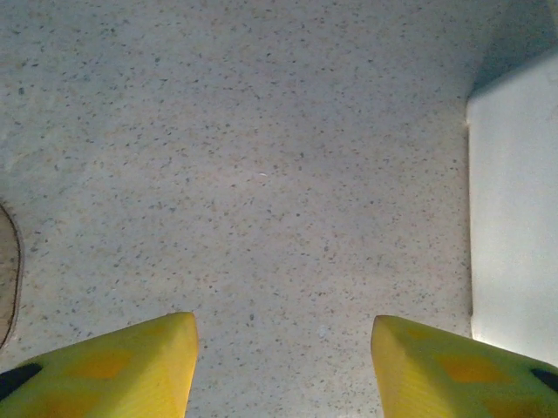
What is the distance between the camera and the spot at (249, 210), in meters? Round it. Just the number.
0.28
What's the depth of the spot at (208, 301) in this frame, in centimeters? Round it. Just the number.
26
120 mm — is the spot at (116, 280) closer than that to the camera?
no
